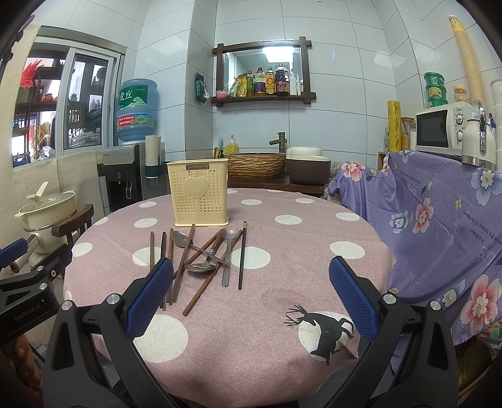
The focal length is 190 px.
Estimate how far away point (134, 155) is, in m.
0.861
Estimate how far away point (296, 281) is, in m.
0.252
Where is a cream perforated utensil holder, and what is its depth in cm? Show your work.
Position in the image: (197, 183)
Endpoints: (171, 193), (227, 192)
Span in the image = √((227 − 171)² + (193 − 192)²) = 56 px
Actual span ≈ 13.1 cm
Distance from the camera = focal length × actual span ÷ span in the image = 190 × 13.1 ÷ 56 = 44.4 cm
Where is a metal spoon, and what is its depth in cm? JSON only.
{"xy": [229, 233], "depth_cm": 37.7}
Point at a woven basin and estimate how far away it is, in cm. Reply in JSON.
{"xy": [248, 166], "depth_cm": 100.5}
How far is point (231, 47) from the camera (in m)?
1.155
